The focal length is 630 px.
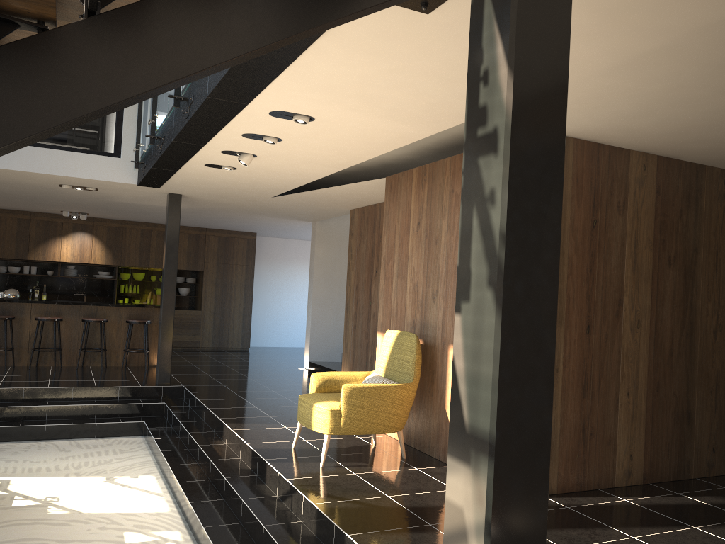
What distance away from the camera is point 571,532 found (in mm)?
3937

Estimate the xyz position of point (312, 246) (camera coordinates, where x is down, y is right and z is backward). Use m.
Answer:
(-0.62, -0.92, -11.53)

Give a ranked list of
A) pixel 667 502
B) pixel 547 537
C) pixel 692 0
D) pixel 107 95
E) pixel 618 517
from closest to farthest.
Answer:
pixel 107 95 → pixel 692 0 → pixel 547 537 → pixel 618 517 → pixel 667 502

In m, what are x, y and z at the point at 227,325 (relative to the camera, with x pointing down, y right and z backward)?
(1.01, -3.03, -14.11)

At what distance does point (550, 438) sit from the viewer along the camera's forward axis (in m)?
1.46

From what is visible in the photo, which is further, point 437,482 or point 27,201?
point 27,201

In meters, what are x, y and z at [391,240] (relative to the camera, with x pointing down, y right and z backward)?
(-0.42, 0.30, -6.57)

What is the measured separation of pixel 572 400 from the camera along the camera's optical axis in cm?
477

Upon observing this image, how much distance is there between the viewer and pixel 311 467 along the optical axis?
16.7 ft

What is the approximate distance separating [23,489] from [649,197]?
20.0ft

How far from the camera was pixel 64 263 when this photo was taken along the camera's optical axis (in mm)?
13184

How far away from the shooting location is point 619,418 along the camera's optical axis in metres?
4.98

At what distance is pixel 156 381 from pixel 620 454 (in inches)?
246

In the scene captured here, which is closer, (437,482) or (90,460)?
(437,482)

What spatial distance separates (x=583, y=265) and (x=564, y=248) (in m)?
0.22

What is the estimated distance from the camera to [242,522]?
15.5 feet

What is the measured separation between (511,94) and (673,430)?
4762mm

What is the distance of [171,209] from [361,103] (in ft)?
17.6

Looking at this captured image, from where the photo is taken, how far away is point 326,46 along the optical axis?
3.26m

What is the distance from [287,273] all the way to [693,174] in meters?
11.3

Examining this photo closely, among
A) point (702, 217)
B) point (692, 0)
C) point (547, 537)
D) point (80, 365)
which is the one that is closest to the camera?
point (692, 0)

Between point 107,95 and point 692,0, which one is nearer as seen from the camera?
point 107,95

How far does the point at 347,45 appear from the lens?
3.24 meters
